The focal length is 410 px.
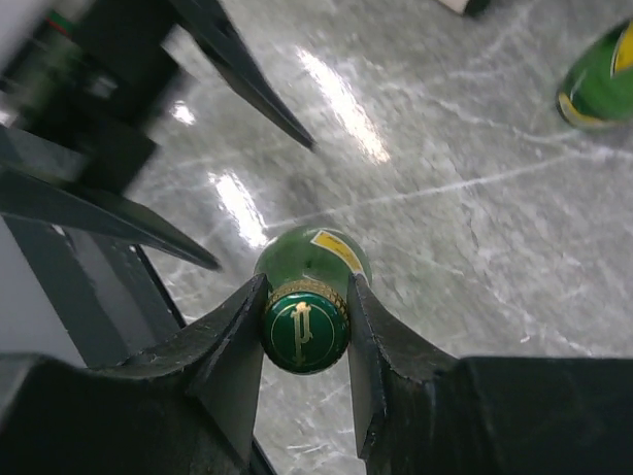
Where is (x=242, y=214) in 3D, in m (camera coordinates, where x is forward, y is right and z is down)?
(0.422, -0.076, -0.024)

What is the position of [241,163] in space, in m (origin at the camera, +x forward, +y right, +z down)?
(0.423, -0.078, -0.077)

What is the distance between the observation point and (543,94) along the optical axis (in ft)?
1.24

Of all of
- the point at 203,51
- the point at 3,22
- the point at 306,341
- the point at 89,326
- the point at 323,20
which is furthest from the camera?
the point at 89,326

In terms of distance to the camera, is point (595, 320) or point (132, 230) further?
point (595, 320)

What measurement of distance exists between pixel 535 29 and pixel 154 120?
36.0cm

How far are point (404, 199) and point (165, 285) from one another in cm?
26.6

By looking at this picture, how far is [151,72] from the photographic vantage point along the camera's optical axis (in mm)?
227

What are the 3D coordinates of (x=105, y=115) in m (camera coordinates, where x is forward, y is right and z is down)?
(0.212, -0.110, -0.064)

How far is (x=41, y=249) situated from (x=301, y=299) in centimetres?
45.4

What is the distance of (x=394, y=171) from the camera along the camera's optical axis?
398 millimetres

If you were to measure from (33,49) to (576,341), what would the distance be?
1.464 feet

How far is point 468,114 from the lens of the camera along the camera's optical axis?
0.39 meters

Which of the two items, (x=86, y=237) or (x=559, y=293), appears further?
(x=86, y=237)

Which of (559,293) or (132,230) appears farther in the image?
(559,293)

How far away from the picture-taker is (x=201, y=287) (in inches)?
16.85

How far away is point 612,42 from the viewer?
28.2 centimetres

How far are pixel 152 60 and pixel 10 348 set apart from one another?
1.411ft

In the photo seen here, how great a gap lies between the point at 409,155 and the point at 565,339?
0.739 ft

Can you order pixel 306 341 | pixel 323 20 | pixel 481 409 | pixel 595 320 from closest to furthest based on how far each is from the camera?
pixel 481 409, pixel 306 341, pixel 595 320, pixel 323 20

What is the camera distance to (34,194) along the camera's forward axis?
0.585 ft

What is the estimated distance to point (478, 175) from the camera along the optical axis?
38.5cm

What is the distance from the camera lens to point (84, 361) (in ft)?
0.11
